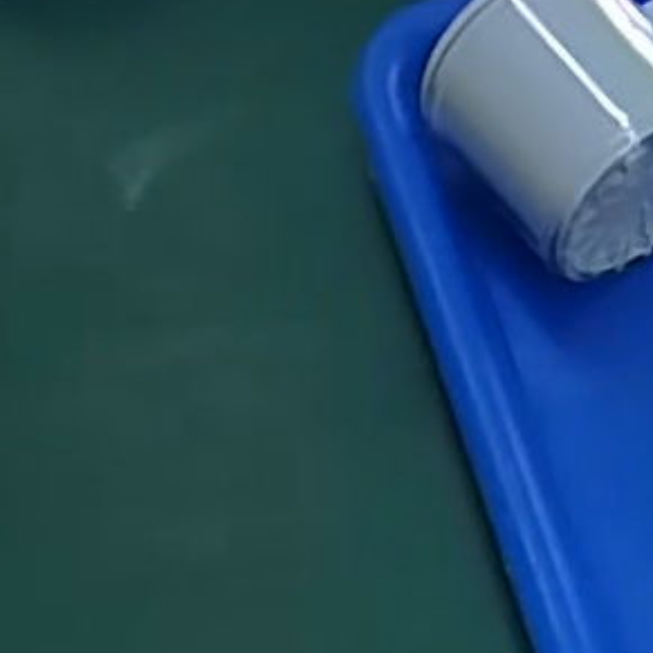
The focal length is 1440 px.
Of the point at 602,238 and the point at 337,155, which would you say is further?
the point at 337,155

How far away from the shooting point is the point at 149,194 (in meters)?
0.395

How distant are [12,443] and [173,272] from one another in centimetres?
6.2

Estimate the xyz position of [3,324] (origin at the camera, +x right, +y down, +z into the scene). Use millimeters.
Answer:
(-82, 0, 375)

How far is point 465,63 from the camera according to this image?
1.119ft

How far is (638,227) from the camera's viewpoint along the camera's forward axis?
1.165 ft

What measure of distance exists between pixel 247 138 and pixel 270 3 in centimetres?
5.7

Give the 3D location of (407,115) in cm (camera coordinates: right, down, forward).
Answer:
(2.1, -5.5, 38.0)

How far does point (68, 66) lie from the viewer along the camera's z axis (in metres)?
0.426

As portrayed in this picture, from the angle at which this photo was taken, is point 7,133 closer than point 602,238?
No

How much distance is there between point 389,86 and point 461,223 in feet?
0.130

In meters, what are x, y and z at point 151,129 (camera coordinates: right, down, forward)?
(-0.048, -0.054, 0.407)

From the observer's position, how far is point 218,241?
0.389 meters

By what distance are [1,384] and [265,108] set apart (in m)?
0.110

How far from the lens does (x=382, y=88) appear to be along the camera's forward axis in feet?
1.214

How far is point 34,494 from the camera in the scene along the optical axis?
1.159 feet

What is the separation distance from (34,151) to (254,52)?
70mm

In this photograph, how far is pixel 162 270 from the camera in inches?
15.10

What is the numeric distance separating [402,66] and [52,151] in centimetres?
10.0

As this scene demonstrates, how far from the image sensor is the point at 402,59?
0.377 metres
